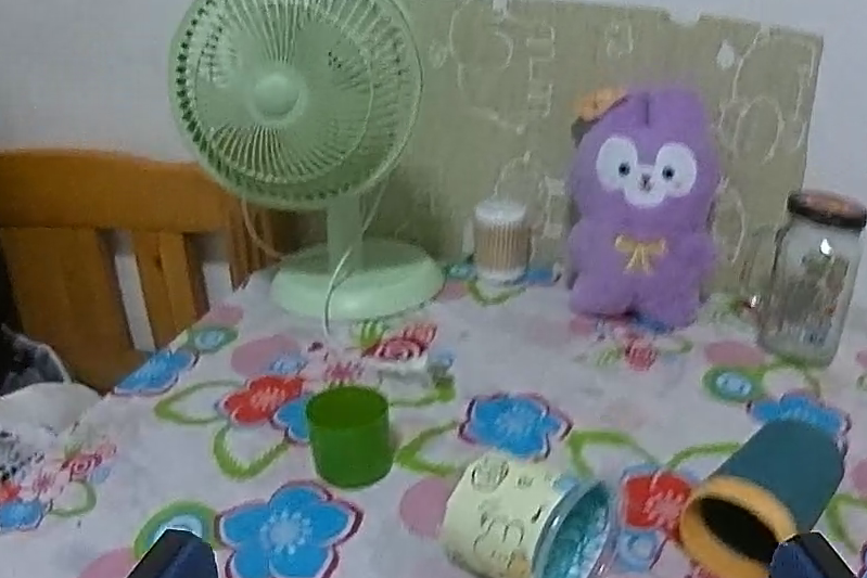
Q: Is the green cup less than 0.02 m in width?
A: nope
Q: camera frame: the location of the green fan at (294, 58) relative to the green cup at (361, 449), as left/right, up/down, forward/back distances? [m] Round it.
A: left 0.07 m, up 0.28 m, forward 0.07 m
